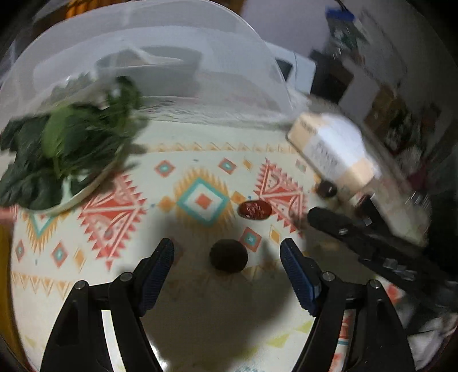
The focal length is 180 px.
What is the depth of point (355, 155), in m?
0.195
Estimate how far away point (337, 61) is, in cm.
87.2
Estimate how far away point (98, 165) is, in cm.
12.3
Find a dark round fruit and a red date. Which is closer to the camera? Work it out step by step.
Dark round fruit: at (228, 255), depth ≈ 12.3 cm
Red date: at (255, 209), depth ≈ 16.2 cm
Depths: 12.3 < 16.2
Answer: dark round fruit
